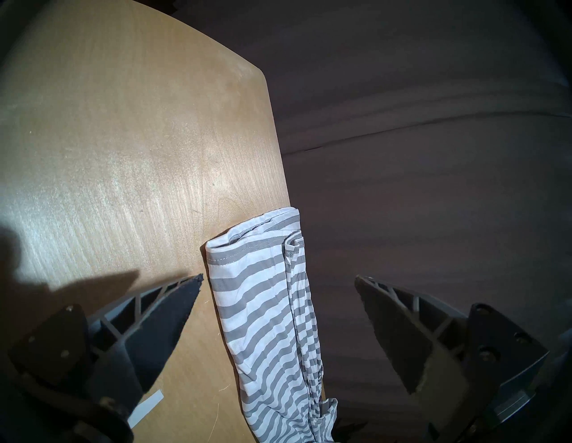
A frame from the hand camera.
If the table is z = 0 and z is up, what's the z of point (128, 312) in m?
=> 0.090
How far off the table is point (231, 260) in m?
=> 0.022
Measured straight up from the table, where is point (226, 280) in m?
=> 0.017
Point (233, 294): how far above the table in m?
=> 0.016
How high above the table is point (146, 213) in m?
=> 0.000
